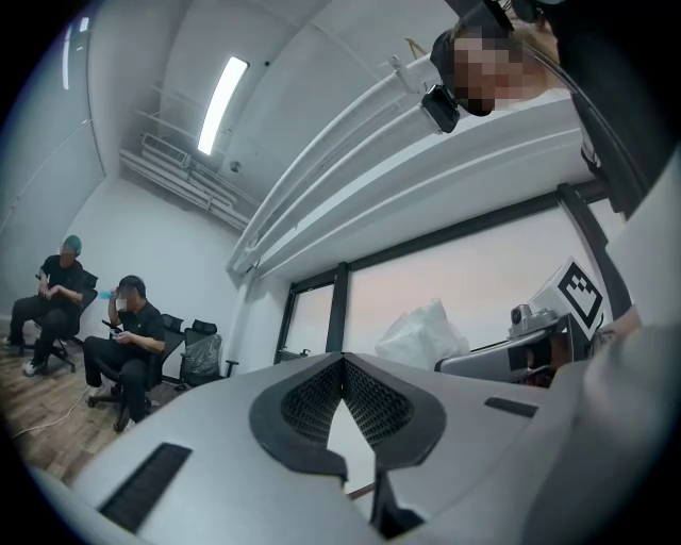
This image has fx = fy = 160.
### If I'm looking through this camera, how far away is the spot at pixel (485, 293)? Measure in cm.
66.8 centimetres

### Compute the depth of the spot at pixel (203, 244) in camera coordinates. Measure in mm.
2211 millimetres

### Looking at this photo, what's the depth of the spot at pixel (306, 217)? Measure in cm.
146.7 centimetres

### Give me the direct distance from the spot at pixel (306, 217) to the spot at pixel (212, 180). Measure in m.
2.168 metres

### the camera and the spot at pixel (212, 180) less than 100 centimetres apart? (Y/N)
N

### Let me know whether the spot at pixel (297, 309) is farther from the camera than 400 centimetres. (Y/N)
N

